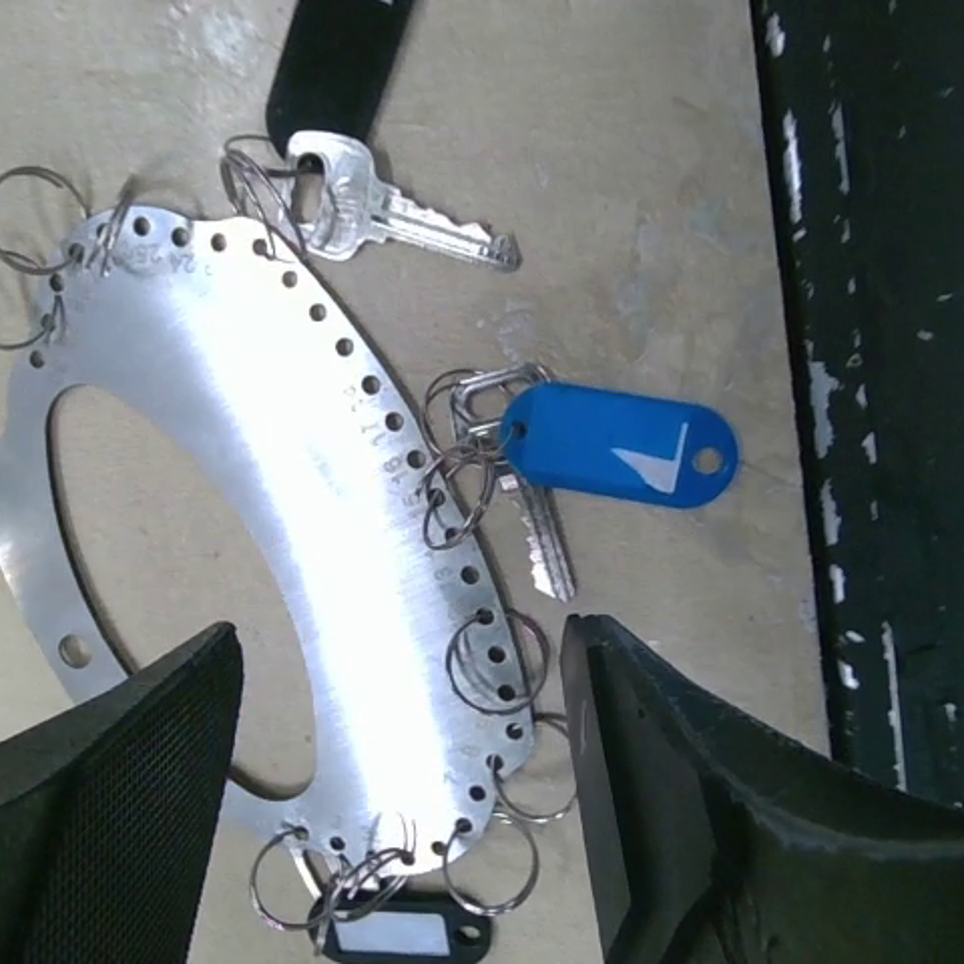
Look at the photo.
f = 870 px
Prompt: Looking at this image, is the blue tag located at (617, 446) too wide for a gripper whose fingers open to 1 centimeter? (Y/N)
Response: Y

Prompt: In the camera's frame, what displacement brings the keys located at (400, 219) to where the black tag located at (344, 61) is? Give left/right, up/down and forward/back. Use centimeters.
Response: left by 1.1 / up by 3.0 / back by 0.7

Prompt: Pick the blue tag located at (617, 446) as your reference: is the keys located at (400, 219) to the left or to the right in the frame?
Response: left

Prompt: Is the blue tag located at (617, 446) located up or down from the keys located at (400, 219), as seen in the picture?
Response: down

